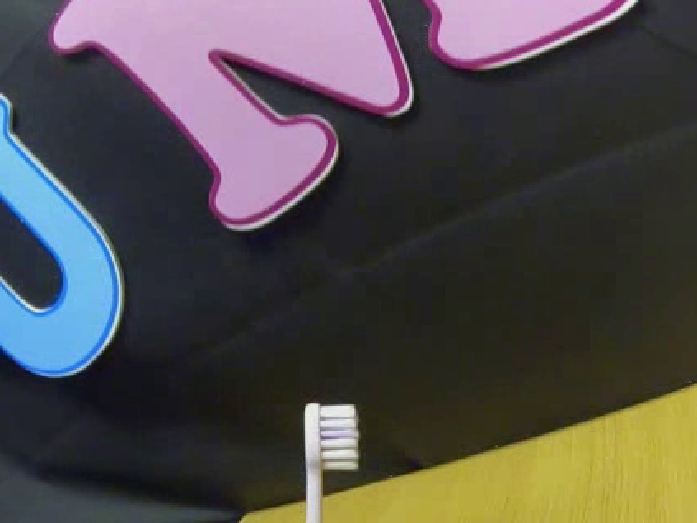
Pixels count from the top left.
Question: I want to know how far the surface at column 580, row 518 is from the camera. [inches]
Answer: 12.2 in

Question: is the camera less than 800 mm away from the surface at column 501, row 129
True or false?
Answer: true

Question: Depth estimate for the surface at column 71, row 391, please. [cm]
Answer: 56.1 cm

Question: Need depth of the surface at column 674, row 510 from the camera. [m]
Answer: 0.261 m

